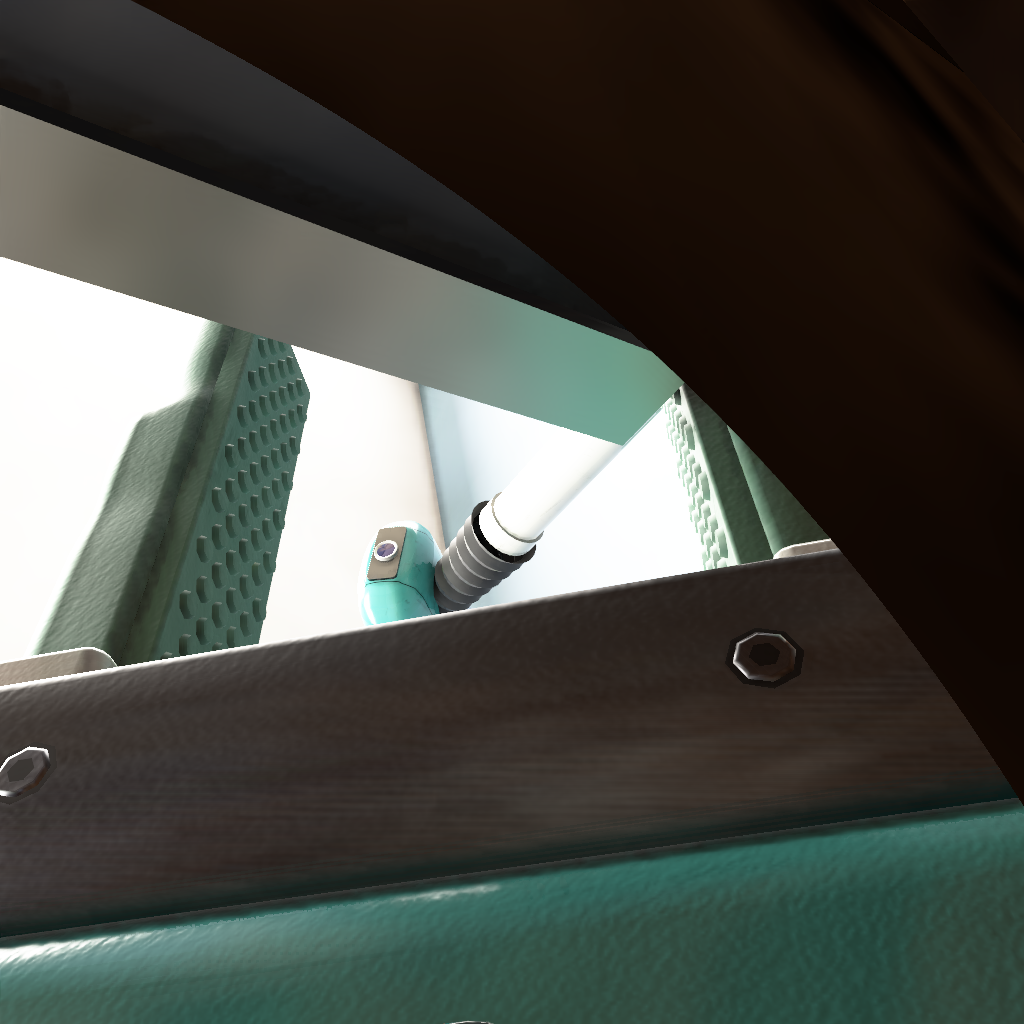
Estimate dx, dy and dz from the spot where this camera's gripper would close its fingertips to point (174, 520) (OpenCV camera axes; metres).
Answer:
(-0.029, 0.032, -0.043)

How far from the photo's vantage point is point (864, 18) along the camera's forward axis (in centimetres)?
6.6

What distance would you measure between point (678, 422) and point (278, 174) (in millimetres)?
54

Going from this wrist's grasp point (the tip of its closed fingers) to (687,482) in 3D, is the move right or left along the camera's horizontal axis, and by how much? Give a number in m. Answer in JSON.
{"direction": "right", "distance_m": 0.029}

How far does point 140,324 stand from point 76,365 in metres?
0.244

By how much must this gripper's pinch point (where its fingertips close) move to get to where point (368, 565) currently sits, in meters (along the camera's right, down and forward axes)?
(-0.130, 0.083, 0.773)

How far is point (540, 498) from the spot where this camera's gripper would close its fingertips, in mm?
677

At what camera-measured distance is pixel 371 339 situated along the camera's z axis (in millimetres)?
89

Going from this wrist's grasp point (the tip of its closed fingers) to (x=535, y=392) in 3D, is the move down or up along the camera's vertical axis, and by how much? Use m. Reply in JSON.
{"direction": "down", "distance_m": 0.019}

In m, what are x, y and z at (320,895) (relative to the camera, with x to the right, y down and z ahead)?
(-0.011, 0.023, 0.056)

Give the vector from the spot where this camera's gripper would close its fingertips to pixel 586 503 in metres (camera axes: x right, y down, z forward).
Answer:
(0.170, 0.013, 1.928)

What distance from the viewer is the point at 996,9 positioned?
0.257 ft

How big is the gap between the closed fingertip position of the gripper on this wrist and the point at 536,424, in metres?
2.173

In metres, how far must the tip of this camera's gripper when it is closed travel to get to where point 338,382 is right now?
2.653

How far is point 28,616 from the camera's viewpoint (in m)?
1.841

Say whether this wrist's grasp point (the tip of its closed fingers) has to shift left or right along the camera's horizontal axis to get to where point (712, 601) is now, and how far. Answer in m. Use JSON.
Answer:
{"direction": "right", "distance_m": 0.022}

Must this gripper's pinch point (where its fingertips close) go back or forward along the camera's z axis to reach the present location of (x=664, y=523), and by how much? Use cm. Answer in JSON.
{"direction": "forward", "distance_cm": 170.1}

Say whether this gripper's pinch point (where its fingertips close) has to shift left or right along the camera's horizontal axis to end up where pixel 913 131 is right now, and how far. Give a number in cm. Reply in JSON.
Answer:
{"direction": "right", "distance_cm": 2.9}

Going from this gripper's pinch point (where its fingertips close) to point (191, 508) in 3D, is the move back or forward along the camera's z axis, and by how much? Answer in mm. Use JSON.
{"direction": "back", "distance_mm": 42}

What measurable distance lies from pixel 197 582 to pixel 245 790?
0.046 m
